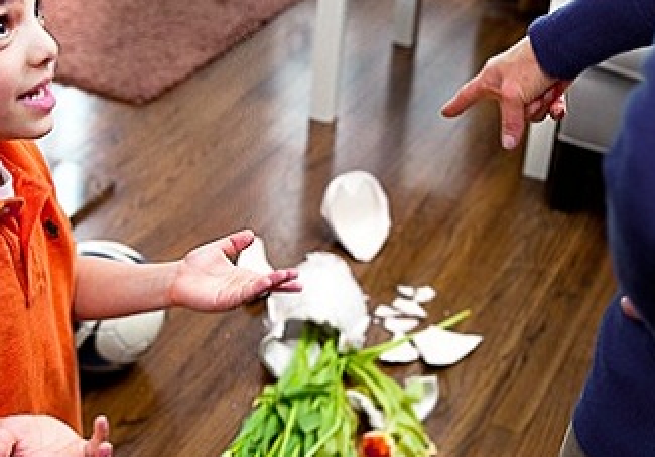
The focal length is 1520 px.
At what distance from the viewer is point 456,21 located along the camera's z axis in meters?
3.86

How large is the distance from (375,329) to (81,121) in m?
0.92

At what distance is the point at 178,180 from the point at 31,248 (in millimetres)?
1717

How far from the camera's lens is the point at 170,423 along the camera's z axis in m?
2.31

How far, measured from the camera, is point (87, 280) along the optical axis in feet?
4.59

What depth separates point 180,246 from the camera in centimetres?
276

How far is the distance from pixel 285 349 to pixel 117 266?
103 cm

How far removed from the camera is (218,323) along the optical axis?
2.55 metres

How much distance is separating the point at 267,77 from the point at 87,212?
76 cm

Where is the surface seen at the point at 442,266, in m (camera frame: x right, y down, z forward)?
(0.21, 0.07, 2.80)

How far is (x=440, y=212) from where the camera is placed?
2979 millimetres

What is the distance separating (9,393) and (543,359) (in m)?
1.43

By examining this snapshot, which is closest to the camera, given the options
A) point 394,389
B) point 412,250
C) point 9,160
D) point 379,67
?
point 9,160

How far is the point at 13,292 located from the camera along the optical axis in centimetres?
125

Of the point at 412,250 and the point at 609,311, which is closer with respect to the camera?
the point at 609,311

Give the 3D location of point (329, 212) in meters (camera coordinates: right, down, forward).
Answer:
(0.00, -0.03, 2.82)

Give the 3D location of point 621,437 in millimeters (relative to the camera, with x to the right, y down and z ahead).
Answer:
(199, 142, 1041)

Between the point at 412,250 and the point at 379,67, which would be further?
the point at 379,67

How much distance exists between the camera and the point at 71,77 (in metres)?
3.32

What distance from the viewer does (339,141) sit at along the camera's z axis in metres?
3.21

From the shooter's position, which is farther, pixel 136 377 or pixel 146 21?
pixel 146 21

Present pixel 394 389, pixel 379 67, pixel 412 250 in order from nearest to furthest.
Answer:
pixel 394 389
pixel 412 250
pixel 379 67

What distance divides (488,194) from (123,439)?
3.56 feet
